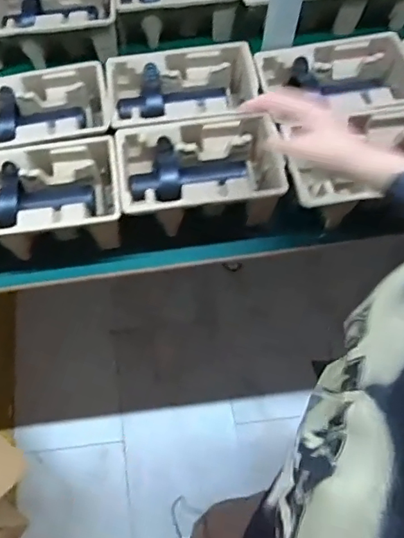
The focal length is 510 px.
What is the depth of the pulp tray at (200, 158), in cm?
72.8
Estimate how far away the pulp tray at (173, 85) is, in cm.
80.1
